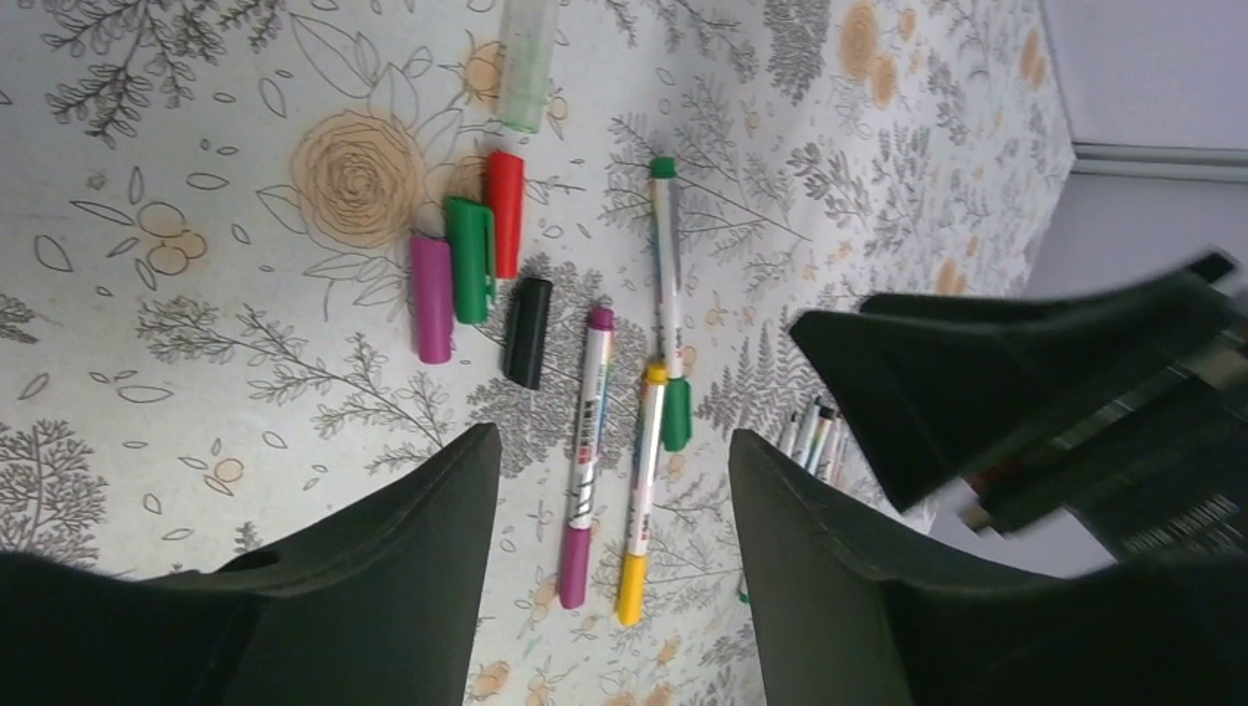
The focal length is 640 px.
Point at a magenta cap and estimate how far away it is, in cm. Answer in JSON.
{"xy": [430, 250], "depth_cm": 19.6}
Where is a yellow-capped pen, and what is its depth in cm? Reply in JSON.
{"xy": [657, 374], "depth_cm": 29.2}
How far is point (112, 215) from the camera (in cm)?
14.8
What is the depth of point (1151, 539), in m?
0.177
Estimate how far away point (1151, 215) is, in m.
0.704
